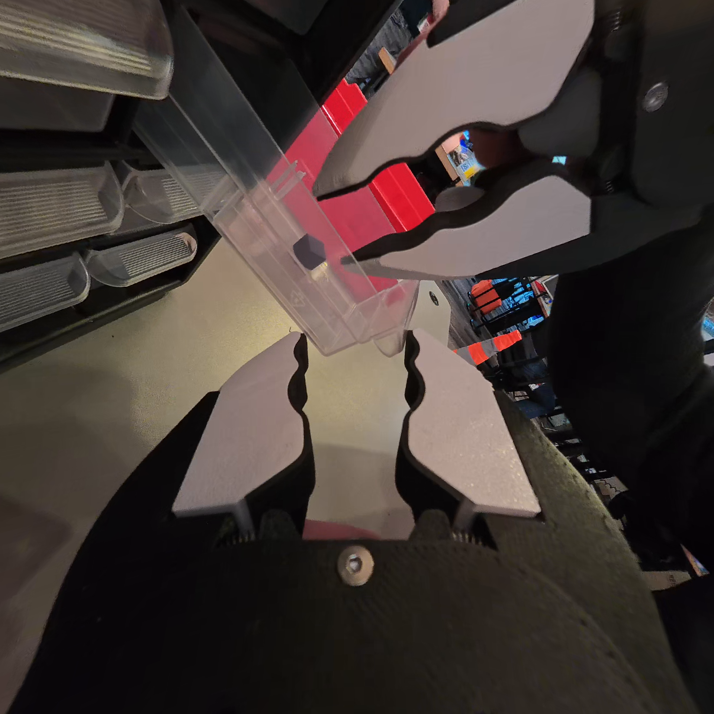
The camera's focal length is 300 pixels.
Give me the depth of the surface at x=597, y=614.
1.8 in

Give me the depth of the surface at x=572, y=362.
10.5 in

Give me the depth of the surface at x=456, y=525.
2.5 in

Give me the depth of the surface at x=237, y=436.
3.0 in

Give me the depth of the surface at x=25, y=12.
2.0 in

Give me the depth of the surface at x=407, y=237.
4.8 in

